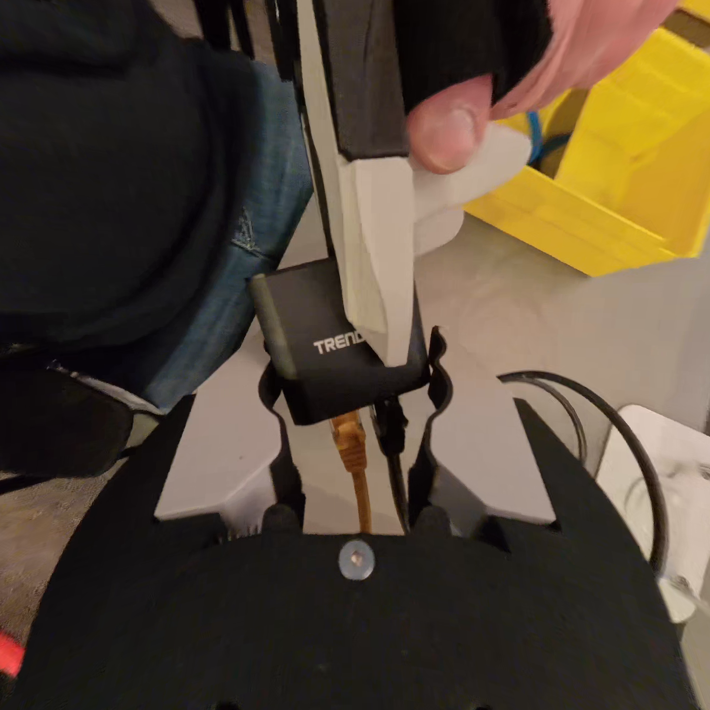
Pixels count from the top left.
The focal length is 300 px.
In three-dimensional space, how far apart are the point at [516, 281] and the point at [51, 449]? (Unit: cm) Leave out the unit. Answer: 50.3
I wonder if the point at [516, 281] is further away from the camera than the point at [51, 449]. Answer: Yes.
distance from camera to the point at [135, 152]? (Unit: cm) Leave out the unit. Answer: 22.9
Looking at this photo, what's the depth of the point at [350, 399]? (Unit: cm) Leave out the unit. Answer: 10.0
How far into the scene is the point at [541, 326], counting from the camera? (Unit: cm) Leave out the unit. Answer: 37.4
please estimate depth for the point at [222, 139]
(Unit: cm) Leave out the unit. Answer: 32.2
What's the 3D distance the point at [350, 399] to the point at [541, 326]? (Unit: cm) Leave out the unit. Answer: 36.5
